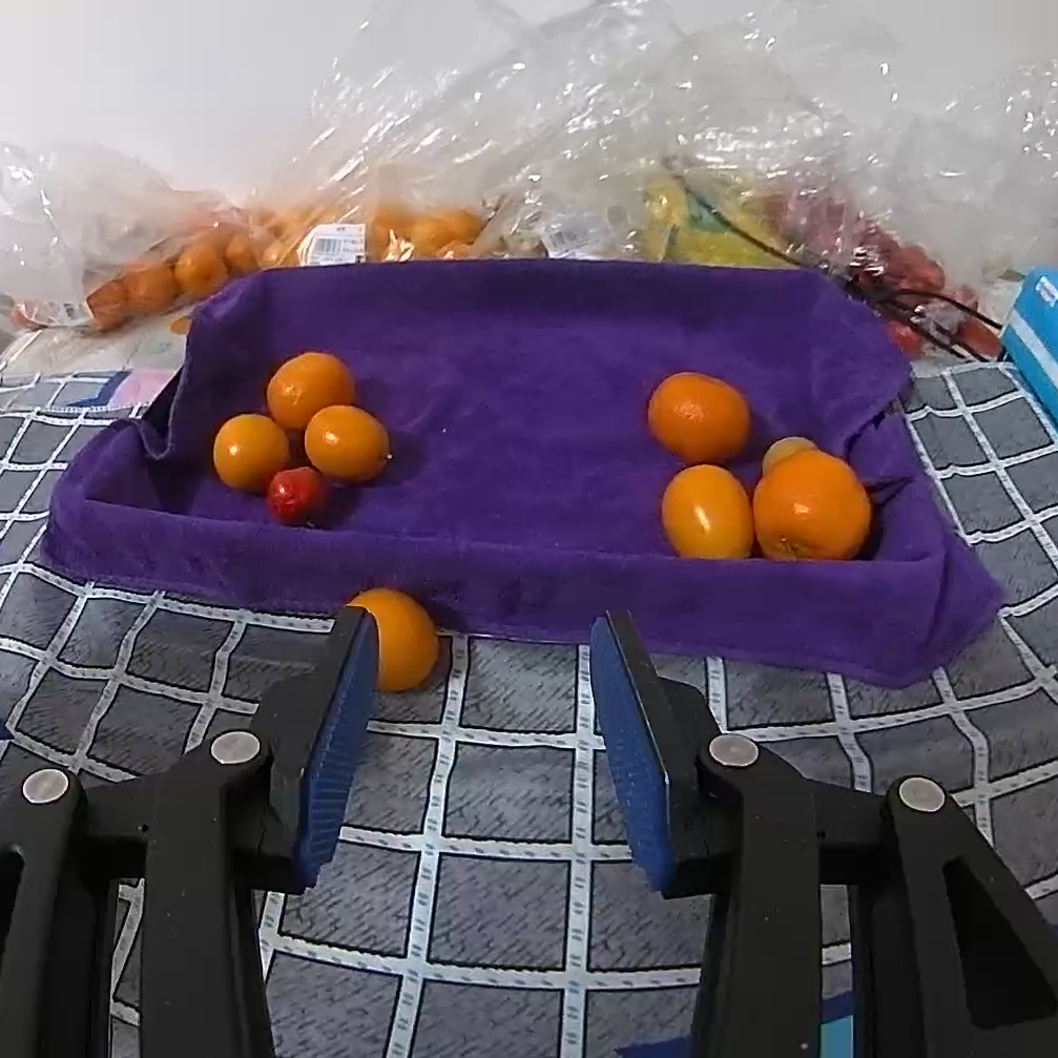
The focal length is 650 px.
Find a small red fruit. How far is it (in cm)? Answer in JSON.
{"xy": [296, 494], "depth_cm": 24.5}
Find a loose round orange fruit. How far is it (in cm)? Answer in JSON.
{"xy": [396, 639], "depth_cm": 19.3}
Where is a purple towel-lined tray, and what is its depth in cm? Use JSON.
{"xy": [536, 588], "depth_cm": 19.9}
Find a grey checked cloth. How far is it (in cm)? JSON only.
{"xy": [525, 904], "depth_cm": 14.8}
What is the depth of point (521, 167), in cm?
39.0
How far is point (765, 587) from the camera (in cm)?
18.3
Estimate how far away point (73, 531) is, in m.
0.24
